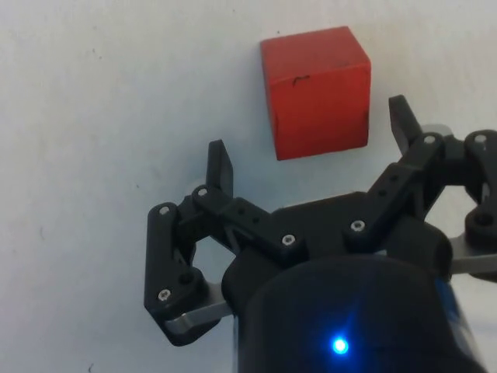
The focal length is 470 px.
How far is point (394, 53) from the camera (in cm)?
28.8
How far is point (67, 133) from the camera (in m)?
0.297
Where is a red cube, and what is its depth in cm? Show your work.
Position in the image: (318, 70)
Opposite edges: (310, 32), (330, 151)
Size in the image = √((330 - 310)² + (151 - 32)²) = 121 px
Real size ≈ 6.7 cm
Distance = focal length × real size / size in the image = 470 × 6.7 / 121 = 26.0 cm
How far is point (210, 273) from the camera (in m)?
0.395
